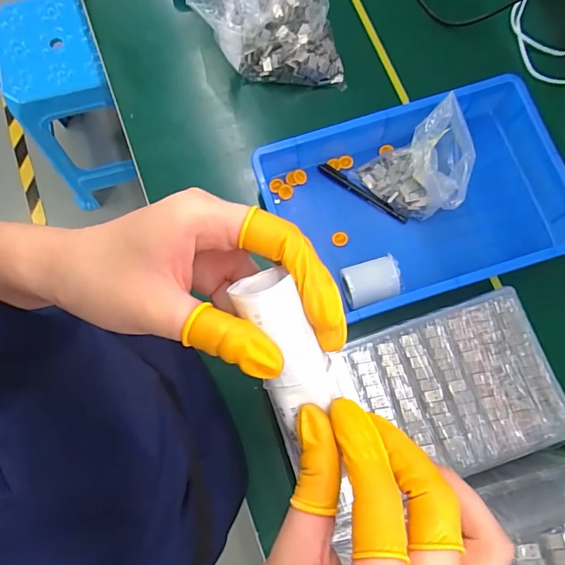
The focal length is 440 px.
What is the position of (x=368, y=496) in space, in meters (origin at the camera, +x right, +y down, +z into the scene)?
(0.030, 0.075, 0.156)

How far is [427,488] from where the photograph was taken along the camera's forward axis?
0.525ft

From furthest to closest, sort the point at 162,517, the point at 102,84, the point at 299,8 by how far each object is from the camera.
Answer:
the point at 102,84
the point at 299,8
the point at 162,517

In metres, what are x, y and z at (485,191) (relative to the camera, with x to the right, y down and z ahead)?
(0.274, -0.123, 0.601)

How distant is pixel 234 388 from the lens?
1.806ft

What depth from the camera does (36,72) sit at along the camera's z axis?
1030 millimetres

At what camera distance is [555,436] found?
45.9 centimetres

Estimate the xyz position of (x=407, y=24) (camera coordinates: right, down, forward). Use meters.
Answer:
(0.204, -0.421, 0.725)

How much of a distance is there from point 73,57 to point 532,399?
114.8 cm

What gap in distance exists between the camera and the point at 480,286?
1.728 feet

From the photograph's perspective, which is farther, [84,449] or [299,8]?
[299,8]

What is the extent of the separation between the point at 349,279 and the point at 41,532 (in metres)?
0.399

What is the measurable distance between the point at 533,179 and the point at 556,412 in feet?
1.004

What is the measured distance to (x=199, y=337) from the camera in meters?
0.179

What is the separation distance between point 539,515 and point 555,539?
20mm

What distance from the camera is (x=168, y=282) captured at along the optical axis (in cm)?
18.4

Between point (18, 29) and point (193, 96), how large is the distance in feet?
2.231

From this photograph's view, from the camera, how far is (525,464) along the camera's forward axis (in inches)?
18.85

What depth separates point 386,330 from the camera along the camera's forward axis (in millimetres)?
495

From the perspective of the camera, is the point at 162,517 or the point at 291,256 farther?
the point at 162,517

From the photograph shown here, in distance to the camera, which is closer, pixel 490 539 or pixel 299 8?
pixel 490 539

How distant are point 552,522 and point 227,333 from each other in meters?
0.358

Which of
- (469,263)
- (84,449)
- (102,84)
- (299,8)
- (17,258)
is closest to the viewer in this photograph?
(17,258)
